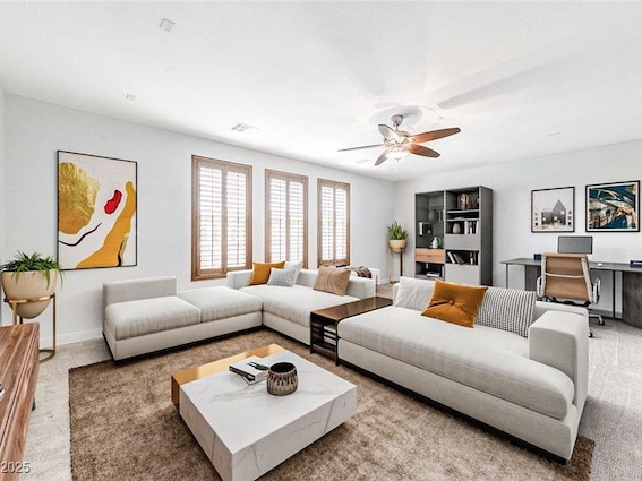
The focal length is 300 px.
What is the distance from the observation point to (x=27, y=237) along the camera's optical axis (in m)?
3.41

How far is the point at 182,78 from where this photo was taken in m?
2.89

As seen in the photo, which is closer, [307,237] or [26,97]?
[26,97]

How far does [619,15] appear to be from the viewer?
1948 millimetres

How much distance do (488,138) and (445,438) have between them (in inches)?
166

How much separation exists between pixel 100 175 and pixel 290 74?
2811 millimetres

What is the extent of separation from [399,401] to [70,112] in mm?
4716

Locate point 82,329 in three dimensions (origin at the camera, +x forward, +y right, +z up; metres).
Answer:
(3.70, -2.89, -1.08)

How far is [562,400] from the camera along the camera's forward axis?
1582mm

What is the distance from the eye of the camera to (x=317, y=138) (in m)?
4.58

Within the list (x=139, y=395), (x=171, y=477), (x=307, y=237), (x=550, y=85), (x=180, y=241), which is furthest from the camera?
(x=307, y=237)

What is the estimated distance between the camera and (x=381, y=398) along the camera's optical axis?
2.30 m

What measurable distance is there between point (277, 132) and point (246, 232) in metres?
1.79

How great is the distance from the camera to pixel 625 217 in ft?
15.3

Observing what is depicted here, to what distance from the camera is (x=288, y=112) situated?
3642 mm

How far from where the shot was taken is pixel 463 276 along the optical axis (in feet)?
20.0

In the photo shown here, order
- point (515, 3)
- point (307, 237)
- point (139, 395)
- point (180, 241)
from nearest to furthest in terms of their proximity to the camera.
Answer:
point (515, 3) < point (139, 395) < point (180, 241) < point (307, 237)

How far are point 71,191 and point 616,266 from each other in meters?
7.36

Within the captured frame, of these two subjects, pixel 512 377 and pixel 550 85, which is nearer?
pixel 512 377

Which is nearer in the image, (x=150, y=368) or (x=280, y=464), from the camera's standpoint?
(x=280, y=464)

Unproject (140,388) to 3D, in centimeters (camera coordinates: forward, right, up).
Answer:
(250, -148, -122)

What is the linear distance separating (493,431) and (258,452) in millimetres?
1481

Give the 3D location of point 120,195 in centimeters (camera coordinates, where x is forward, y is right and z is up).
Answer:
(398, -262, 60)
